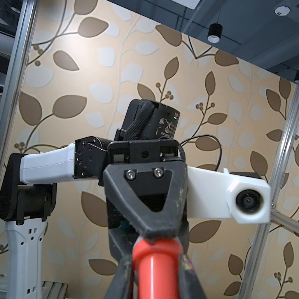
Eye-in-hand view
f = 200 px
Measured from the fingertips, the narrow red handle seen at 156,284 is 1.3 centimetres away.
